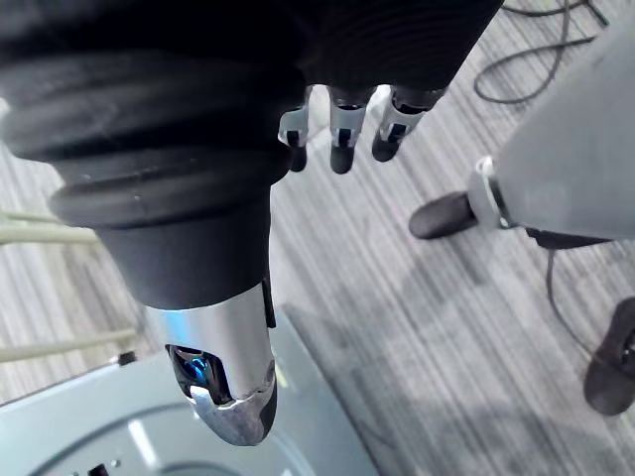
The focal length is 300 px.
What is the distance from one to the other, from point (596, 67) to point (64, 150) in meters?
0.195

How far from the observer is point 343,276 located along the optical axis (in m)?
0.612

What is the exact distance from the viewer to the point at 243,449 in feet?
1.289

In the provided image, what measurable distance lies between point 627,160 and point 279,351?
1.787 ft

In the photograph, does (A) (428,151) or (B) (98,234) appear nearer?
(B) (98,234)

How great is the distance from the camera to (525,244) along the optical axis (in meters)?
0.502

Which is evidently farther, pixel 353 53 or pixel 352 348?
pixel 352 348

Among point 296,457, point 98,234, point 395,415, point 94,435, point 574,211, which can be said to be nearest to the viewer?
point 98,234

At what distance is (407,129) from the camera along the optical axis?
0.512 ft

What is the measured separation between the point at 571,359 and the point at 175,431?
1.963 feet

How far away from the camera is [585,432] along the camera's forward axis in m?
0.481

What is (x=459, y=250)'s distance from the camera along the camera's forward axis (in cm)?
53.5

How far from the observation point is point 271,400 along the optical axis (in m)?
0.089

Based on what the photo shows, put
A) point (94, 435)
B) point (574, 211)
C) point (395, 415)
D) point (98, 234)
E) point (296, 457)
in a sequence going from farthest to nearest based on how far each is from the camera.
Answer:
point (395, 415), point (296, 457), point (94, 435), point (574, 211), point (98, 234)

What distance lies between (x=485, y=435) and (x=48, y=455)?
62.8 cm

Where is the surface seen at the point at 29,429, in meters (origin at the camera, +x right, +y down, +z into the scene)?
(-0.238, 0.155, 0.251)

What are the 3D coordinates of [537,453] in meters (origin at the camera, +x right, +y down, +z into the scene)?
(0.393, 0.353, 0.507)

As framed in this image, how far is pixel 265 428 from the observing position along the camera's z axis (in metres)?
0.093

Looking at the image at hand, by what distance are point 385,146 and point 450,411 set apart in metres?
0.558

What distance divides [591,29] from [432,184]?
323mm

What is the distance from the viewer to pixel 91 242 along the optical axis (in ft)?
2.805

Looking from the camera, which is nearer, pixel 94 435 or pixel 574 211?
pixel 574 211

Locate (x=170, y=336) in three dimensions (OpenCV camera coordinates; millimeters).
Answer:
(-33, 21, 72)
